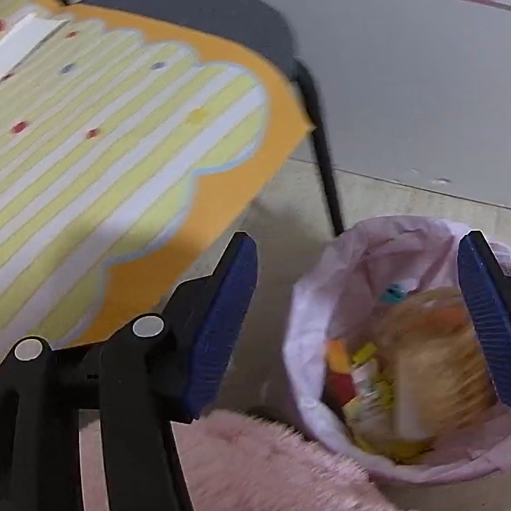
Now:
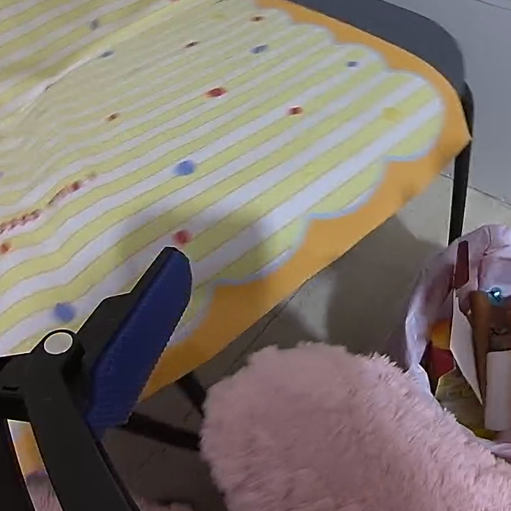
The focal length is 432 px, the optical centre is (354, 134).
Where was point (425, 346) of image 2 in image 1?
[321, 369]
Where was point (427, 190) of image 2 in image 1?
[311, 186]
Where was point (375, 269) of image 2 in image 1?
[268, 281]
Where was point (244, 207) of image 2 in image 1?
[34, 263]
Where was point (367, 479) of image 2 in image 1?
out of view
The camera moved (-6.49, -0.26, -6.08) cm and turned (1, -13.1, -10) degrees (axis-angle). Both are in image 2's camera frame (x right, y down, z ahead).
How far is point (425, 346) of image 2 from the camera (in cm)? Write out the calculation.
In image 1: (321, 369)
Lens distortion: too large to triangulate
Depth ~ 43.9 cm
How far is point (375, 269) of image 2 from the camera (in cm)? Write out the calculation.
In image 1: (268, 281)
Lens distortion: too large to triangulate
Depth ~ 76.5 cm
